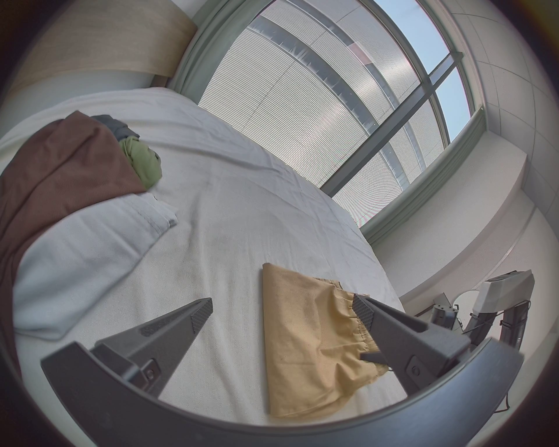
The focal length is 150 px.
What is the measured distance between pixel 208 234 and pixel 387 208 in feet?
6.204

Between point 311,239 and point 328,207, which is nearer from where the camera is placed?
point 311,239

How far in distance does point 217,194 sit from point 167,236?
0.556ft

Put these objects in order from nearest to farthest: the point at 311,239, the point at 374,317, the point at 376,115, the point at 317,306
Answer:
the point at 374,317 < the point at 317,306 < the point at 311,239 < the point at 376,115

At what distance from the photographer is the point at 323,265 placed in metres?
0.441

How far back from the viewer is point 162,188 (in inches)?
9.61

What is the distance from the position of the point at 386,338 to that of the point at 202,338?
0.194 metres

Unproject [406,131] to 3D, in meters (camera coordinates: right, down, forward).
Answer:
(1.231, -0.904, 1.048)

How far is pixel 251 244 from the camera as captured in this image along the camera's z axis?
313mm

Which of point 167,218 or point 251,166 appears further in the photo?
point 251,166

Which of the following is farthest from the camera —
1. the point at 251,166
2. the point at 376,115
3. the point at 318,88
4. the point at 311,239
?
the point at 376,115

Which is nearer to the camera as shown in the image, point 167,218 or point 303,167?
point 167,218

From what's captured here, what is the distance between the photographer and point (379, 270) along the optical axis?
891 millimetres

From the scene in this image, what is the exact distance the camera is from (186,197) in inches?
10.82

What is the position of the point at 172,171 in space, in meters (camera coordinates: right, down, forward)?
(-0.243, -0.119, 0.287)

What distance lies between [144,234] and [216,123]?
2.743 ft

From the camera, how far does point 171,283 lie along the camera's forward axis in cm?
16.5

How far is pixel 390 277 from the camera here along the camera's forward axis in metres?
1.568

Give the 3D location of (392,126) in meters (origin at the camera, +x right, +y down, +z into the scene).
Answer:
(1.010, -0.876, 1.005)

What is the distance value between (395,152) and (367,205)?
2.129ft

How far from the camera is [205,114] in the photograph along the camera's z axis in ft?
2.371

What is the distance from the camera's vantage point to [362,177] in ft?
4.407

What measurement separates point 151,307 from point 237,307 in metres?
0.120
